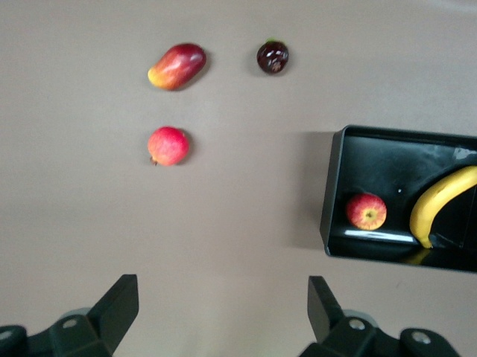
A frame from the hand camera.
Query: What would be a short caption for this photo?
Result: Fruit on a table and in a tray
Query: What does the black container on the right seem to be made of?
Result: Shiny plastic or coated metal
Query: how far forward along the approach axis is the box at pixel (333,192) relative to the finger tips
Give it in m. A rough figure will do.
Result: 0.37
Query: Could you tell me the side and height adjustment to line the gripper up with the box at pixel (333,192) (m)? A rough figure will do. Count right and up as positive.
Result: (0.18, 0.01)
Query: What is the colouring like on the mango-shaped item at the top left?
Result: Red blending into yellow
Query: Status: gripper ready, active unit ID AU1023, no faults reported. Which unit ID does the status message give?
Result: AU1023
